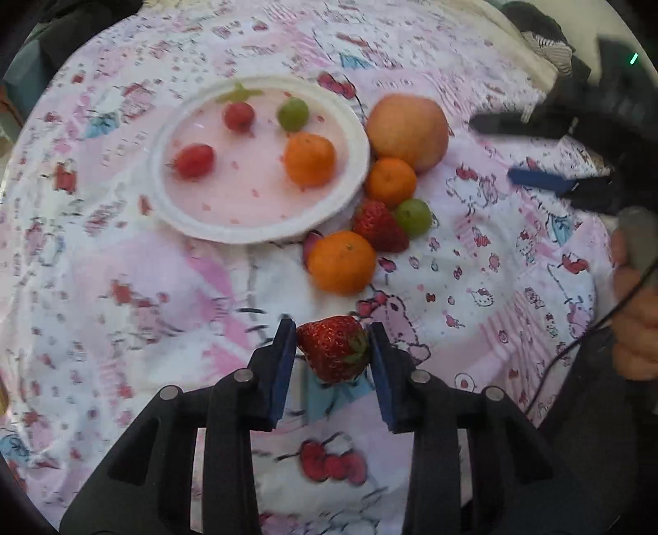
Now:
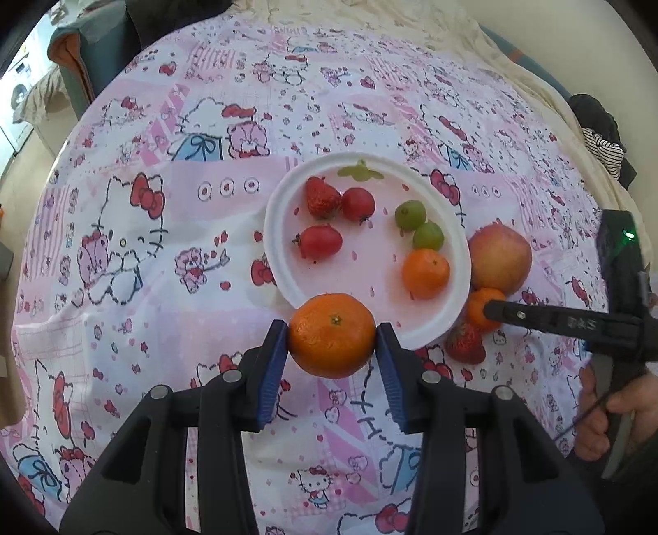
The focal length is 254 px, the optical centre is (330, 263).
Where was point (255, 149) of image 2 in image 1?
[143, 109]
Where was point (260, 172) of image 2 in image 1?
[147, 125]
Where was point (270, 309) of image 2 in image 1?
[152, 231]
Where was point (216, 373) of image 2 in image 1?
[112, 301]
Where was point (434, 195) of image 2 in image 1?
[318, 92]
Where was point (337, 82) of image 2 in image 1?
[227, 35]
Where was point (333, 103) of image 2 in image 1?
[221, 51]
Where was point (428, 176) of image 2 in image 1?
[314, 79]
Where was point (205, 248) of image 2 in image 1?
[107, 202]
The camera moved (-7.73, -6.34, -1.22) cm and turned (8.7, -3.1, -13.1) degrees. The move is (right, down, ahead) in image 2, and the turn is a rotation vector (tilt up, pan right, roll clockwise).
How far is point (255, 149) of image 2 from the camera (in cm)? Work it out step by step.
Match in image 1: (143, 109)
Lens distortion: too large to triangulate
Depth by eye ≈ 22.4 cm
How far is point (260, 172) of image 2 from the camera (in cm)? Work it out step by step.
Match in image 1: (147, 125)
Lens distortion: too large to triangulate
Depth by eye ≈ 22.1 cm
